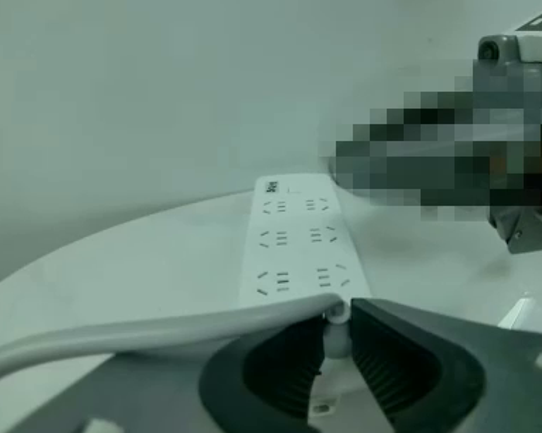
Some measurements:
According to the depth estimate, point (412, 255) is 0.162 m from the camera.
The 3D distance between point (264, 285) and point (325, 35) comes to 0.257 m.
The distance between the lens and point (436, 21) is 0.166 m.
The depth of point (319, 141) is 0.266 m.
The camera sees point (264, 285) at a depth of 0.152 m.
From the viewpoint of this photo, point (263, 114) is 0.233 m away.
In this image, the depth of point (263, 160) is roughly 0.268 m.
